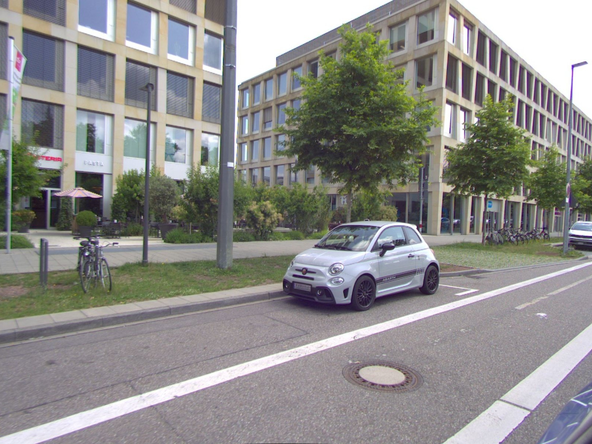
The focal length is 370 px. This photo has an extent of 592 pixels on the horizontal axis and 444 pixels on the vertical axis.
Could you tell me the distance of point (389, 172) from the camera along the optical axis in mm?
11974

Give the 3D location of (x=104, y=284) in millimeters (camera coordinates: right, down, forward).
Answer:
(-3720, 1161, 7040)

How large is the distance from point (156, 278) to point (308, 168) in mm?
6693

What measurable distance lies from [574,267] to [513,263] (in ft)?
5.80

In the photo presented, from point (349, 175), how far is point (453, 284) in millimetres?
4925

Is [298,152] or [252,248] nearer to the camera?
[298,152]

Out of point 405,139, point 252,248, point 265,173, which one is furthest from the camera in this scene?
point 265,173

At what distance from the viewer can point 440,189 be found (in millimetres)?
30827

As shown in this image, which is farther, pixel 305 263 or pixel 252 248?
pixel 252 248

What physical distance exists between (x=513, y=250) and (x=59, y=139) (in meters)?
25.7

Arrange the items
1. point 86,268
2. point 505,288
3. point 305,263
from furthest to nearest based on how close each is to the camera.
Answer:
1. point 505,288
2. point 86,268
3. point 305,263

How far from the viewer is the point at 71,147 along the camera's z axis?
21.8 metres

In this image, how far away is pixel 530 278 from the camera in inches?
399

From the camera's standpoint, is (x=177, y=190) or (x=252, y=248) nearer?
(x=252, y=248)

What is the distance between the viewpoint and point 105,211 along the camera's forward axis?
2346cm

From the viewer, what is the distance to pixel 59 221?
2098 cm

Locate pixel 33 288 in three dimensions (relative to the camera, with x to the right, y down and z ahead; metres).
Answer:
(-4.90, 1.20, 6.76)

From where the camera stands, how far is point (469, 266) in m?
12.1

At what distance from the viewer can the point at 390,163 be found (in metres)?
11.4

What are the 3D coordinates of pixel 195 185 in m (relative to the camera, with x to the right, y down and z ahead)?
(-4.26, -1.47, 15.36)

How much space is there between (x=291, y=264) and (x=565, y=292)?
6.02 metres

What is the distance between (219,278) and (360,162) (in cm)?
574

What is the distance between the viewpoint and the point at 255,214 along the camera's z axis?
17.9 m
